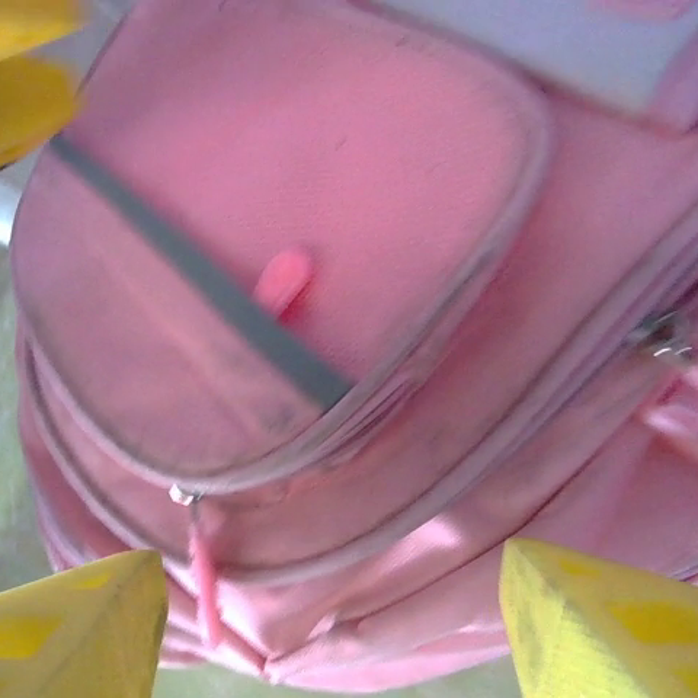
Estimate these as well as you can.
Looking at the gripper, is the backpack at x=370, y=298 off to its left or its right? right
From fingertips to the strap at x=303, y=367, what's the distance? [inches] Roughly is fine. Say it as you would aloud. two inches
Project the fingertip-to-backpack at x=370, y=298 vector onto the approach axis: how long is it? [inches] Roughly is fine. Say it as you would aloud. three inches
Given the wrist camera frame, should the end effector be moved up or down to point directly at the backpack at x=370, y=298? up
